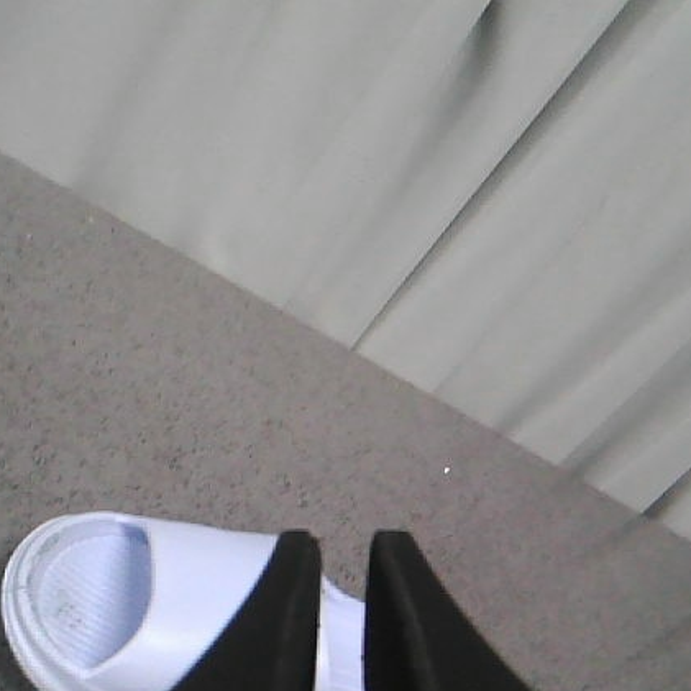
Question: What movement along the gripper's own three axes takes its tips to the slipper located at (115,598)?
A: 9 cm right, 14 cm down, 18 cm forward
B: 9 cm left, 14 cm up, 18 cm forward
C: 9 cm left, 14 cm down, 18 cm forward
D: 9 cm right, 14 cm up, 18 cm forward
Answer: C

